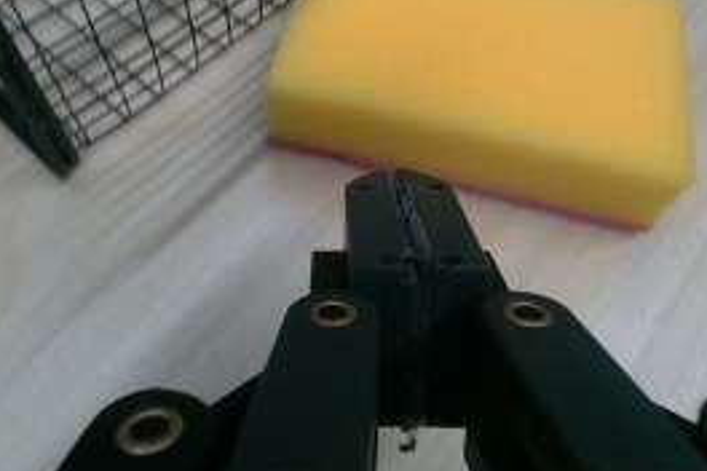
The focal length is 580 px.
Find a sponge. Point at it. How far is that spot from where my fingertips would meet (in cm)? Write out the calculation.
Where the fingertips would meet: pixel (392, 218), depth ≈ 11.4 cm
Sponge: pixel (494, 100), depth ≈ 14.8 cm
Ahead = object depth - fingertip depth = 14.8 - 11.4 = 3.4 cm
Right of the fingertips ≈ 2.9 cm
Down from the fingertips ≈ -2.8 cm
Distance = √(ahead² + right² + down²) = √(3.4² + 2.9² + (-2.8)²) = 5.3 cm
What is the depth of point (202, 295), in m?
0.15
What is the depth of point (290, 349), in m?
0.06
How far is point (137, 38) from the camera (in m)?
0.19
